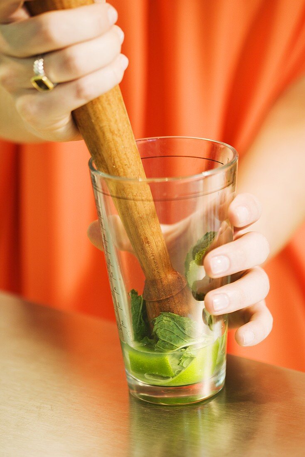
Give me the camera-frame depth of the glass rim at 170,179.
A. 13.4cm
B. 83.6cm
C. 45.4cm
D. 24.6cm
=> C
